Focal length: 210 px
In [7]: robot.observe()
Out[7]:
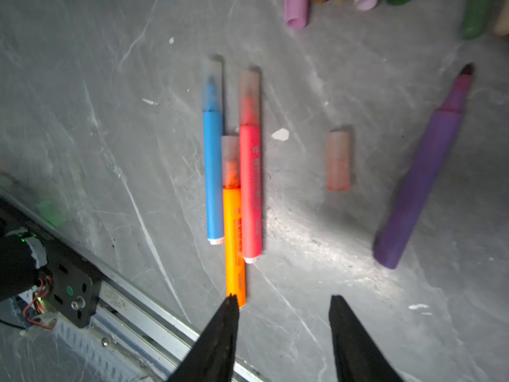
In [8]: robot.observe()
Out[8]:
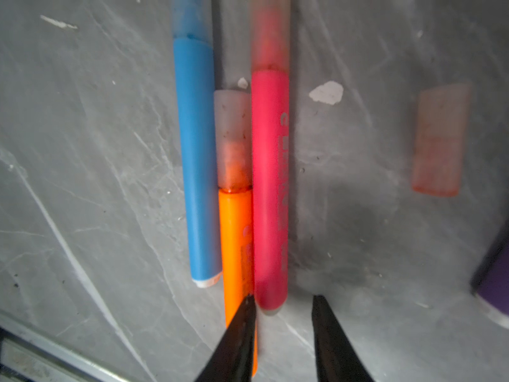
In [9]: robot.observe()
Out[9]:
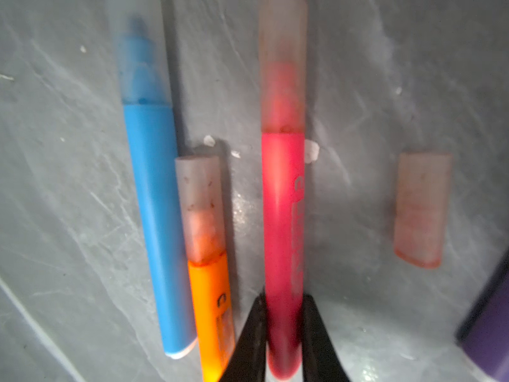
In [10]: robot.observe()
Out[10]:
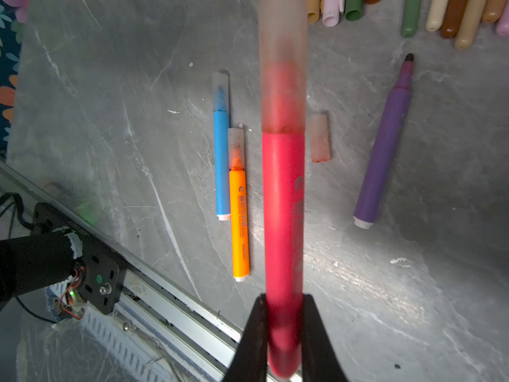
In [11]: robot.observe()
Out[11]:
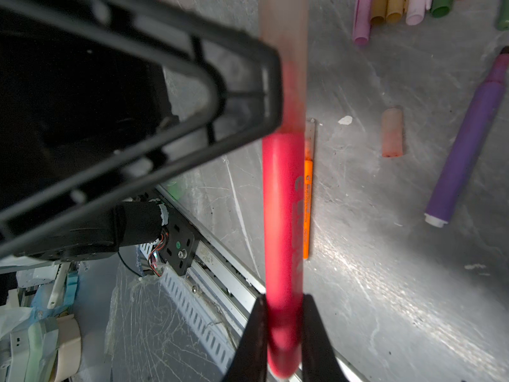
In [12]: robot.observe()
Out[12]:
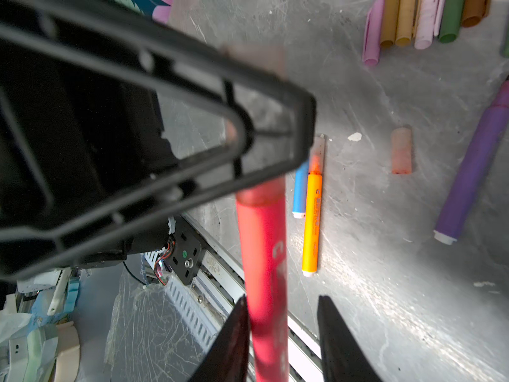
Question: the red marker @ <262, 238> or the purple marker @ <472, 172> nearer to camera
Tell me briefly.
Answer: The red marker is nearer the lens.

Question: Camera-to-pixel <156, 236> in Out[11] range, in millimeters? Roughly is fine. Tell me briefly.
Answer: Pixel <156, 236> in Out[11] sits about 366 millimeters away.

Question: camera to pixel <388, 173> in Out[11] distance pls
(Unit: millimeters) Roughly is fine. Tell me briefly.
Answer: 173 millimeters from the camera.

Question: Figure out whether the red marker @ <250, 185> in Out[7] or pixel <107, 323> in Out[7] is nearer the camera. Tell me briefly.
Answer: Should be the red marker @ <250, 185> in Out[7].

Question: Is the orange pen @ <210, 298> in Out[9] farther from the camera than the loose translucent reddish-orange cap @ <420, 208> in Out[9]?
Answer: yes

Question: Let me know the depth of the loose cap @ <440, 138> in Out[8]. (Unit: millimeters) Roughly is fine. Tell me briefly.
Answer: Roughly 67 millimeters.

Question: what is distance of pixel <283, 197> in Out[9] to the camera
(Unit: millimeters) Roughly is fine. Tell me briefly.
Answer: It's 69 millimeters away.

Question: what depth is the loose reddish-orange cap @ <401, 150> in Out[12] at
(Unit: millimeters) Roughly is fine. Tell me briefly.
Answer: It's about 167 millimeters away.

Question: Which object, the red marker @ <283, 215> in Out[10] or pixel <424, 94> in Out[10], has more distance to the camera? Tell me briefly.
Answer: Pixel <424, 94> in Out[10], I'd say.

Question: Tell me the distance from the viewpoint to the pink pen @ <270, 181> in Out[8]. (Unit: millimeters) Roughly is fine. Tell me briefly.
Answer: Roughly 85 millimeters from the viewpoint.

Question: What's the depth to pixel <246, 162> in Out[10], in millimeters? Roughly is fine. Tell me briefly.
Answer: 213 millimeters from the camera.

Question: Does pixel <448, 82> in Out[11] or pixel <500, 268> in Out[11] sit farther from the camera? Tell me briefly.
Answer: The more distant is pixel <448, 82> in Out[11].

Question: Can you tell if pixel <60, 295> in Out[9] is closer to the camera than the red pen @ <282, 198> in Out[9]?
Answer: no

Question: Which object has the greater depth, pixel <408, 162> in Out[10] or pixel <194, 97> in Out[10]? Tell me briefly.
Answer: Looks like pixel <194, 97> in Out[10].

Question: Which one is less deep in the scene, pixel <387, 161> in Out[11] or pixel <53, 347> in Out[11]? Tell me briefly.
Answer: Closer: pixel <387, 161> in Out[11]

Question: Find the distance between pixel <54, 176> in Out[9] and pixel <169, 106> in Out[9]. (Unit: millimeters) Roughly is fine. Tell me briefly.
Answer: Straight line: 65 millimeters.

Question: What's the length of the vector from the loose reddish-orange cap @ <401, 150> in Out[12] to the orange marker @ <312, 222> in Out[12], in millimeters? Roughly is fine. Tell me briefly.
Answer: That's roughly 101 millimeters.

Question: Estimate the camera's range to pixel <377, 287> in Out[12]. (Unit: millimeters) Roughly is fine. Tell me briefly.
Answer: Around 183 millimeters.

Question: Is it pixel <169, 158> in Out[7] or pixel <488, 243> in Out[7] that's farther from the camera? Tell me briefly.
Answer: Pixel <169, 158> in Out[7] is farther.

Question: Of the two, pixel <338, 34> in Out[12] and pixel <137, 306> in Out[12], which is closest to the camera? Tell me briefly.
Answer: Pixel <338, 34> in Out[12] is nearer.

